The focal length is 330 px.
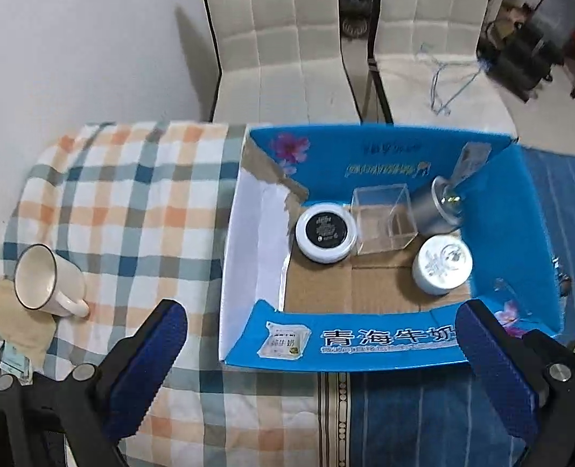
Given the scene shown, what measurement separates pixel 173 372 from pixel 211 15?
36.23 inches

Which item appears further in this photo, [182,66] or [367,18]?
[367,18]

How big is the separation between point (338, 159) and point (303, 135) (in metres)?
0.05

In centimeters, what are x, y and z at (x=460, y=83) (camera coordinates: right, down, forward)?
(54.5, -47.4, 87.0)

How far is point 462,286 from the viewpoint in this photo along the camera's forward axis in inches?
14.65

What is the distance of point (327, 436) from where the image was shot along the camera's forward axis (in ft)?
1.10

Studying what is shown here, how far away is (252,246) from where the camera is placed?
368 millimetres

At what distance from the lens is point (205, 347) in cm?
38.4

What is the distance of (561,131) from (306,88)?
144.5 cm

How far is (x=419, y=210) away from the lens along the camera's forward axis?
1.185 feet

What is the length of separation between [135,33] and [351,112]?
2.122ft

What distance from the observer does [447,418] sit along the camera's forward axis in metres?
0.32

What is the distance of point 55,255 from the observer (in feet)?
1.24

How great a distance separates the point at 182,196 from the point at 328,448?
1.268 ft

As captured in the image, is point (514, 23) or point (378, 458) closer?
point (378, 458)

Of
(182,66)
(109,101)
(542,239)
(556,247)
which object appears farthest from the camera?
(182,66)

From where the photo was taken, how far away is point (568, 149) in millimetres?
1210

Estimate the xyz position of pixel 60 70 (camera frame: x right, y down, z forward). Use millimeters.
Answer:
(-470, -309, 490)

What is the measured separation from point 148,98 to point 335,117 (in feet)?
1.80

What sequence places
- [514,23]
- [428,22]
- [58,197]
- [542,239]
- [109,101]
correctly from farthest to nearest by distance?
[514,23] → [428,22] → [109,101] → [58,197] → [542,239]

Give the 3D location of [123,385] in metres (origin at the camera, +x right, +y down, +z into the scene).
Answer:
(-0.044, 0.040, 0.073)

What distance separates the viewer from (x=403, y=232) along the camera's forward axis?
15.23 inches

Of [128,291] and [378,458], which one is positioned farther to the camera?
[128,291]
